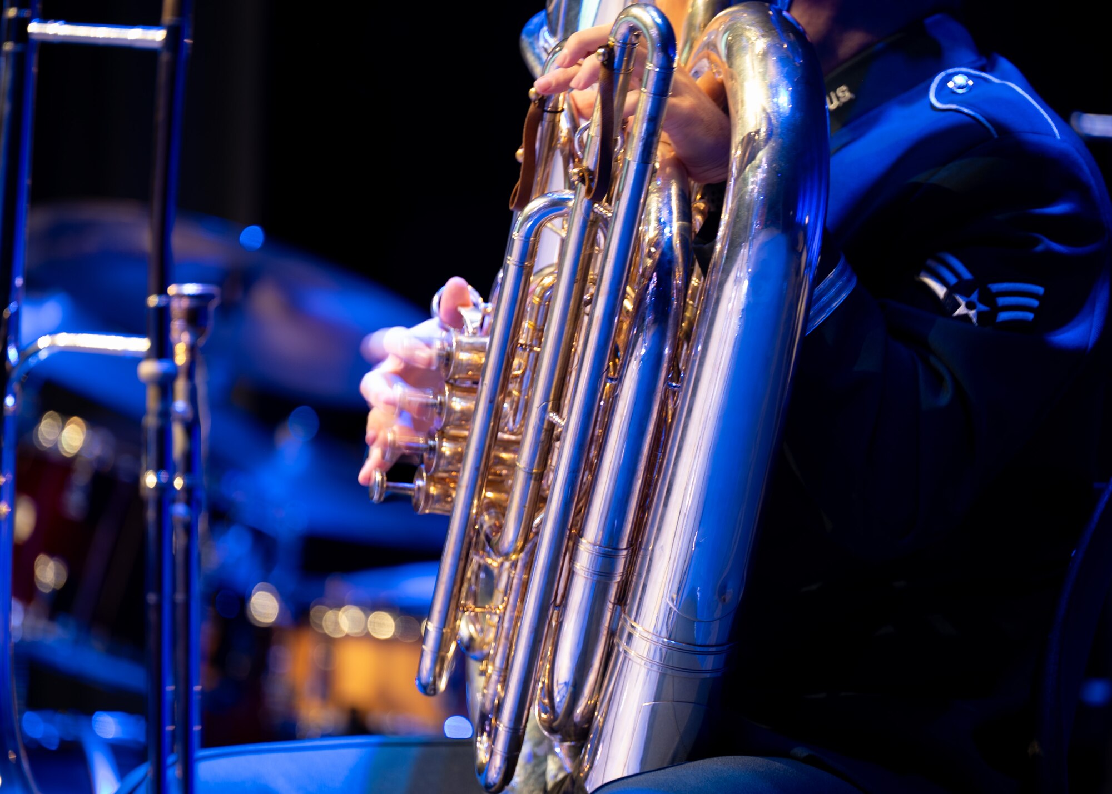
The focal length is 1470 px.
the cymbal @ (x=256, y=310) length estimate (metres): 0.5
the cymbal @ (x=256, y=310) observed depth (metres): 1.7
